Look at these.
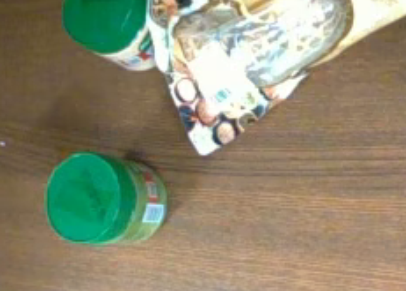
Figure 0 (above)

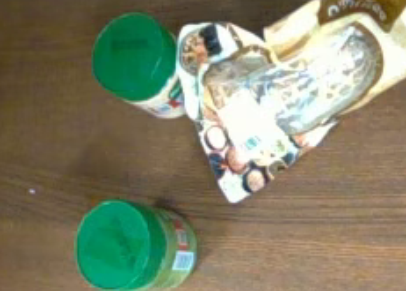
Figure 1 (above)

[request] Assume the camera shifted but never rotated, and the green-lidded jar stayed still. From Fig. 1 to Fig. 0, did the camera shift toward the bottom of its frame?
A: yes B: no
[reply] A: yes
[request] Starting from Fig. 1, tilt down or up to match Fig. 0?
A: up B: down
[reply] B: down
